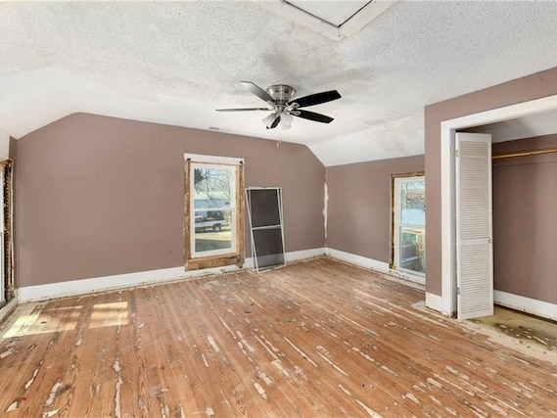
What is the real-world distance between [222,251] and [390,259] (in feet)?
9.73

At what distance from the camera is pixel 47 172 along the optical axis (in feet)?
11.5

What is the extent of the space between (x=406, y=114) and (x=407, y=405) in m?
3.20

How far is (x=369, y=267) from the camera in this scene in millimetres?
4988

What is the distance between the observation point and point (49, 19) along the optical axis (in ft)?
5.29

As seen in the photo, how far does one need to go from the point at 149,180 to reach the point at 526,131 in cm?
495

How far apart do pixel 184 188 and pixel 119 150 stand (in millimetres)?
1048

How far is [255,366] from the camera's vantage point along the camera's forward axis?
7.07 ft

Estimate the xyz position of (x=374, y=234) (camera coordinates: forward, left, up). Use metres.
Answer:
(4.93, -1.79, -0.48)

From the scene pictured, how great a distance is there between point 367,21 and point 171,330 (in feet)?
10.3

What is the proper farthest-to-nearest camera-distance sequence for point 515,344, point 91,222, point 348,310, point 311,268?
point 311,268 > point 91,222 > point 348,310 > point 515,344

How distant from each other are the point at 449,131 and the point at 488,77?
24.9 inches

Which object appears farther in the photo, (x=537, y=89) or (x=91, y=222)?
(x=91, y=222)

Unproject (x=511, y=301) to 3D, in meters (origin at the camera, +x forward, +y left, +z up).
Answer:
(3.19, -2.83, -1.13)

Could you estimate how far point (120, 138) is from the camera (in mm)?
3916

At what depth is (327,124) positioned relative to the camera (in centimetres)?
408

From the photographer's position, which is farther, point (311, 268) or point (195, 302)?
point (311, 268)

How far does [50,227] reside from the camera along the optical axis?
11.6 ft

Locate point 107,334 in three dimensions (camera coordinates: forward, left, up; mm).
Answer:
(2672, 1702, -1248)

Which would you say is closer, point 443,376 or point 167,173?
point 443,376

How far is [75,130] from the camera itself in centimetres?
364

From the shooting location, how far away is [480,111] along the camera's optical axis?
2.68 metres

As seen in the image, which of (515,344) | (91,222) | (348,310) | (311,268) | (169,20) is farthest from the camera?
(311,268)
